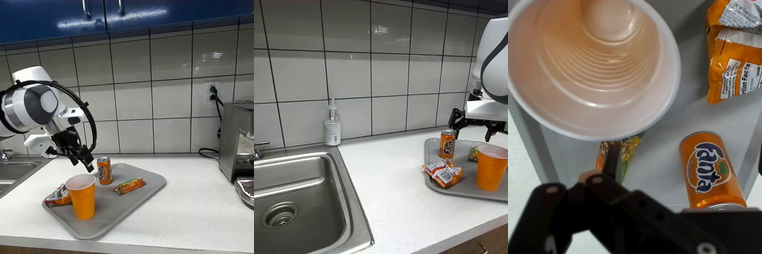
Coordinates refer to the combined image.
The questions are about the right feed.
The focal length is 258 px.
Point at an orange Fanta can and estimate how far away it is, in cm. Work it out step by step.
Location: (710, 169)
Edge pixels: (684, 177), (732, 166)
Size in pixels = sqrt((732 - 684)^2 + (177 - 166)^2) = 49 px
Actual size: about 5.3 cm
Distance = focal length * actual size / size in pixels = 258 * 5.3 / 49 = 27.9 cm
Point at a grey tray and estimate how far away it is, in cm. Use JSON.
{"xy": [661, 166], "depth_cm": 36.7}
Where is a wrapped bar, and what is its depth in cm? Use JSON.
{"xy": [629, 148], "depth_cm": 31.2}
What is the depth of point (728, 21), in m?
0.190
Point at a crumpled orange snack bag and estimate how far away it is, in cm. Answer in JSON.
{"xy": [742, 63], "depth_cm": 21.4}
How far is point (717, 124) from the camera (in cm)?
31.8
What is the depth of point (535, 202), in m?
0.098
